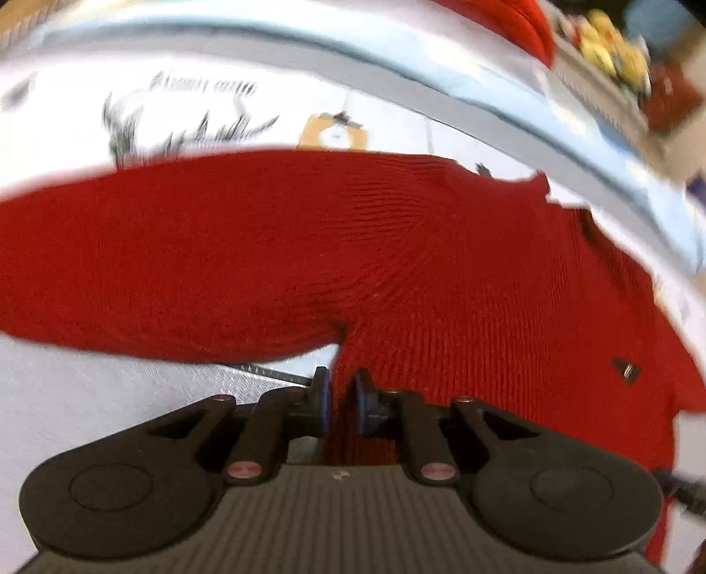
(1) I'm trying to tell which is farther from the camera, the point at <314, 25> or the point at <229, 165>.
Solution: The point at <314, 25>
(2) Where along the depth axis is the point at <246, 202>, counting from the camera in centimetres? Roughly is fine.
Solution: About 20 centimeters
(3) Give the depth of the point at <596, 197> relative to the camera. I need it in centimetres. Roughly is fine.
Solution: About 41 centimeters
(4) Tell me the distance from the viewpoint to the point at <386, 331>. I need it in centimetres. Roughly is fine.
Solution: About 18 centimeters
(5) How much distance separates the camera from the point at <151, 138> in centimetres? Roughly is fine.
Solution: About 21 centimeters
(6) how far away is the point at <149, 232> from the camera in this shot
I need it in centimetres. Roughly is fine.
Solution: About 17 centimeters
